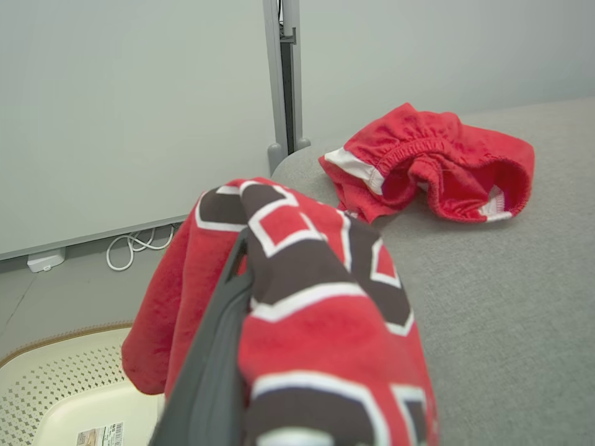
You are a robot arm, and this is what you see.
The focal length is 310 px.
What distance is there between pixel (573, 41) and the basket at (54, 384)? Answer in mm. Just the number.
1455
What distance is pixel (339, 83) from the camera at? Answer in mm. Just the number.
750
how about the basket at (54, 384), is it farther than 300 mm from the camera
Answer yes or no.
yes
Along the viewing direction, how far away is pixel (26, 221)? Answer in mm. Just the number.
701
